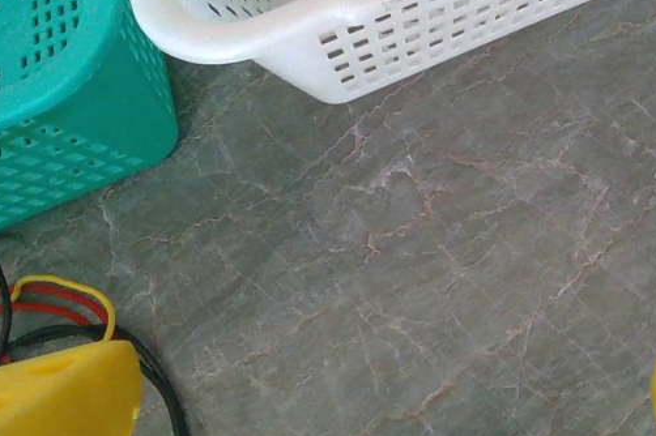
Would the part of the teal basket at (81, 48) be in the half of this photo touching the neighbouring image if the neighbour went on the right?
no
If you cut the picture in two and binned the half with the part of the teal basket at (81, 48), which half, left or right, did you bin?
left
